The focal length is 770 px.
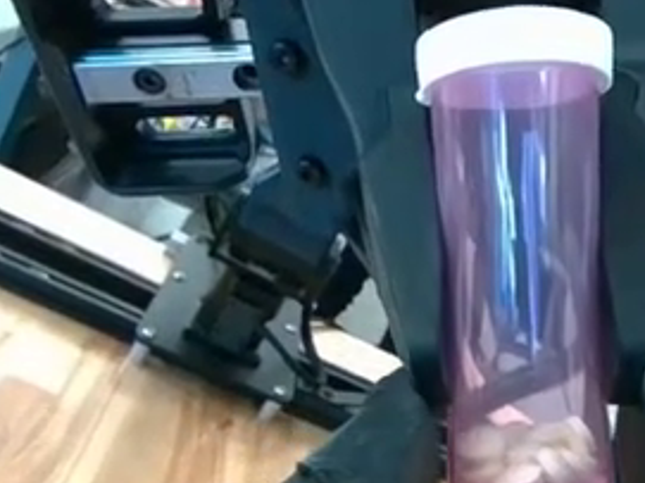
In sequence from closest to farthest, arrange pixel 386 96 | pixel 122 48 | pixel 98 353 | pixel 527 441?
1. pixel 527 441
2. pixel 386 96
3. pixel 122 48
4. pixel 98 353

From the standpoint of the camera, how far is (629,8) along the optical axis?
0.13 meters

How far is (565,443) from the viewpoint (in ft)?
0.30

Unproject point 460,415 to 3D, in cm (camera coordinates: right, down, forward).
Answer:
(1.8, 2.2, 9.8)

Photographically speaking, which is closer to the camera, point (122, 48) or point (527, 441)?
point (527, 441)

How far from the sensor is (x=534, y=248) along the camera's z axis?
100 mm

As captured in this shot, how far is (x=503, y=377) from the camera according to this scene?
0.317ft

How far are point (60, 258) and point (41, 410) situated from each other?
0.17m

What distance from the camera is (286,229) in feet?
1.95

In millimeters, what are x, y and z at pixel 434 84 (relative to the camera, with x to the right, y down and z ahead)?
(15, -21, 104)

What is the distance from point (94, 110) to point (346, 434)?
0.11 metres

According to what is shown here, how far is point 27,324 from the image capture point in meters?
0.59

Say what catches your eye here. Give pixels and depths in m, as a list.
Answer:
- white ribbed cap (515, 44): 0.100 m

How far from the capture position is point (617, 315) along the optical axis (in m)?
0.10

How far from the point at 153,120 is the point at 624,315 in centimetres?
11.6

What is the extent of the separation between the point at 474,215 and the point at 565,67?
2.3 cm

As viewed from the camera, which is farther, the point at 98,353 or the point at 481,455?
the point at 98,353

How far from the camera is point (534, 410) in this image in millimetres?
93
